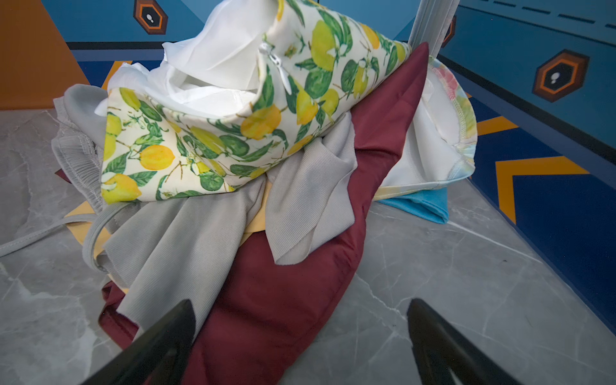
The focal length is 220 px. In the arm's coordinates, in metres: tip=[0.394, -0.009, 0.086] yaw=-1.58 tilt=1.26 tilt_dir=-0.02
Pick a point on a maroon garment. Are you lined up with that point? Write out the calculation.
Maroon garment: pixel (283, 300)
Going straight down, the gripper lands at: (295, 345)
Offset right in the image ≈ -0.009 m
Offset up in the image ≈ 0.025 m
Image right, in the arm's axes = (cos(yaw), sin(yaw)) = (cos(-1.58), sin(-1.58)) = (-0.009, -1.000)
Image up, in the arm's axes = (-sin(yaw), cos(yaw)) = (1.000, -0.009)
Move = offset right × image right + offset up × image up = -0.009 × (-0.009, -1.000) + 0.025 × (1.000, -0.009) = (0.025, 0.009) m
Goal = tip + move = (0.394, -0.009) + (0.025, 0.009) = (0.419, 0.000) m
Distance to move = √(0.025² + 0.009²) = 0.027 m
Lined up (within 0.02 m)? 0.027 ≥ 0.02, so no
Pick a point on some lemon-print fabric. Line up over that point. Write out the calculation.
Lemon-print fabric: pixel (213, 140)
Going straight down, the gripper lands at: (295, 345)
Offset right in the image ≈ -0.052 m
Offset up in the image ≈ 0.082 m
Image right, in the arm's axes = (cos(yaw), sin(yaw)) = (cos(-1.58), sin(-1.58)) = (-0.009, -1.000)
Image up, in the arm's axes = (-sin(yaw), cos(yaw)) = (1.000, -0.009)
Move = offset right × image right + offset up × image up = -0.052 × (-0.009, -1.000) + 0.082 × (1.000, -0.009) = (0.082, 0.051) m
Goal = tip + move = (0.394, -0.009) + (0.082, 0.051) = (0.476, 0.042) m
Distance to move = √(0.082² + 0.051²) = 0.097 m
Lined up to begin with (within 0.02 m)? 0.097 ≥ 0.02, so no
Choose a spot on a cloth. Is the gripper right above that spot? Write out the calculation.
Cloth: pixel (416, 206)
Going straight down, the gripper lands at: (295, 345)
Offset right in the image ≈ 0.129 m
Offset up in the image ≈ 0.117 m
Image right, in the arm's axes = (cos(yaw), sin(yaw)) = (cos(-1.58), sin(-1.58)) = (-0.009, -1.000)
Image up, in the arm's axes = (-sin(yaw), cos(yaw)) = (1.000, -0.009)
Move = offset right × image right + offset up × image up = 0.129 × (-0.009, -1.000) + 0.117 × (1.000, -0.009) = (0.116, -0.130) m
Goal = tip + move = (0.394, -0.009) + (0.116, -0.130) = (0.510, -0.139) m
Distance to move = √(0.116² + (-0.130)²) = 0.174 m
Lined up (within 0.02 m)? 0.174 ≥ 0.02, so no
